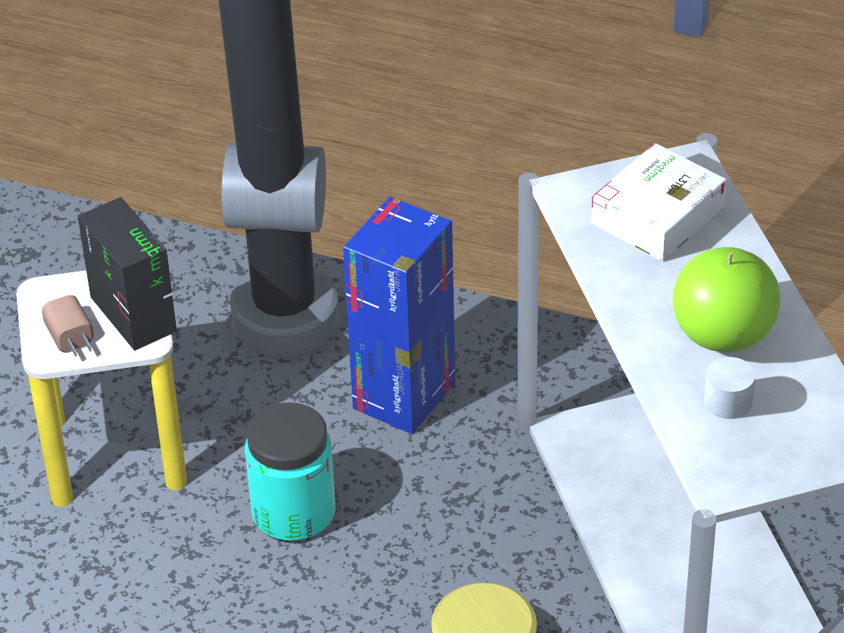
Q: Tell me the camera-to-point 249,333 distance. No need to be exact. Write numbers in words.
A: eight feet
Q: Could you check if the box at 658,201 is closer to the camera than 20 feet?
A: yes
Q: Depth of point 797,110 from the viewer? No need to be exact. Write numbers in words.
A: twelve feet
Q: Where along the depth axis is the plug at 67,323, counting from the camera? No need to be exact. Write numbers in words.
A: seven feet
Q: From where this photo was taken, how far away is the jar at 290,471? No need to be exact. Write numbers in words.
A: seven feet
